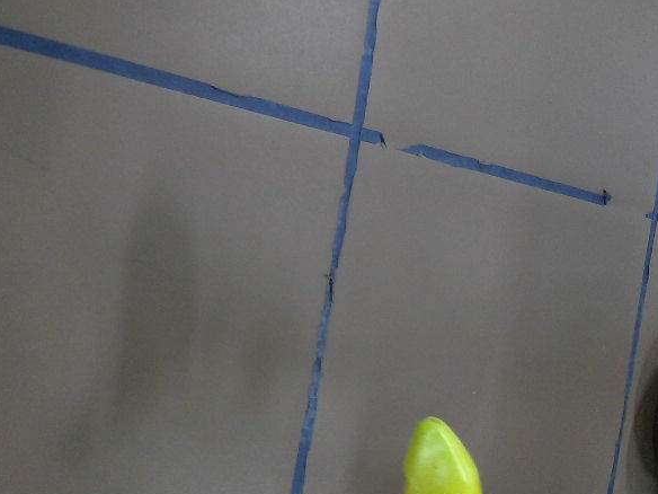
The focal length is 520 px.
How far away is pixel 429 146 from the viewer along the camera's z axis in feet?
1.40

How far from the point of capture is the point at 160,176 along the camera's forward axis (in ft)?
1.07

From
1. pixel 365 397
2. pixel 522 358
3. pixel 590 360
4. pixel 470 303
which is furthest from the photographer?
pixel 590 360

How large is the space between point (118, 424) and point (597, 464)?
1.642 feet

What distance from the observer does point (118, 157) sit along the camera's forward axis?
0.31 m

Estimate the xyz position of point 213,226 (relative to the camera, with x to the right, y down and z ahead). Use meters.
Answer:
(-0.076, -0.014, 0.343)

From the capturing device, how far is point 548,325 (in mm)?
511

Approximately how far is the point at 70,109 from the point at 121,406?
0.18 metres

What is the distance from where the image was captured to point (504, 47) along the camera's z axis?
1.500 ft

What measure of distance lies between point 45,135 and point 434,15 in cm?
29.9

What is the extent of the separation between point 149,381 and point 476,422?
0.963ft

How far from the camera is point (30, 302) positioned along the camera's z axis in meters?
0.29

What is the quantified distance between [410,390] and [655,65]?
43.9 centimetres

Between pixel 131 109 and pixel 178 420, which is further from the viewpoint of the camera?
pixel 178 420

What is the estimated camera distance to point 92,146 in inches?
12.02

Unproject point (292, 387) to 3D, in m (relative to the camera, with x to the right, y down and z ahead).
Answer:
(-0.027, 0.102, 0.380)

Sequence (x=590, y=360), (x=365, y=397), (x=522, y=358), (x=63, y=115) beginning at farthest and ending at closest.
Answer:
(x=590, y=360) → (x=522, y=358) → (x=365, y=397) → (x=63, y=115)

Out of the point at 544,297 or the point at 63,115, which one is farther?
the point at 544,297

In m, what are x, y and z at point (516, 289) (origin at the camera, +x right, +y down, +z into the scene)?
(0.173, 0.039, 0.486)

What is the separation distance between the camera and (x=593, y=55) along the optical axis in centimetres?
51.5

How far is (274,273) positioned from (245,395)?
0.09 meters

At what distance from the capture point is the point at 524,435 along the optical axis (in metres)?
0.51

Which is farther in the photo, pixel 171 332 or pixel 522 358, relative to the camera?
pixel 522 358
